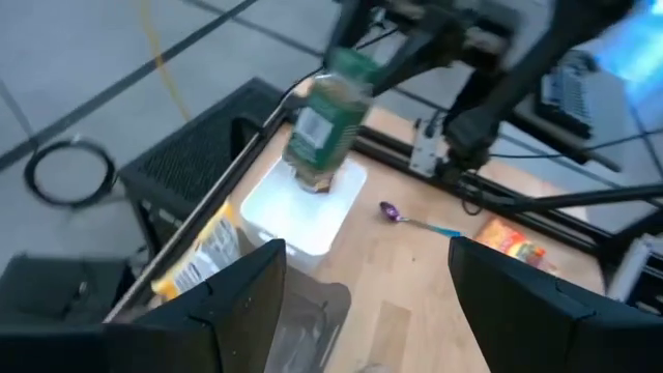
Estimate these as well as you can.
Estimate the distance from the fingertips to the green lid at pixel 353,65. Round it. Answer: Around 7in.
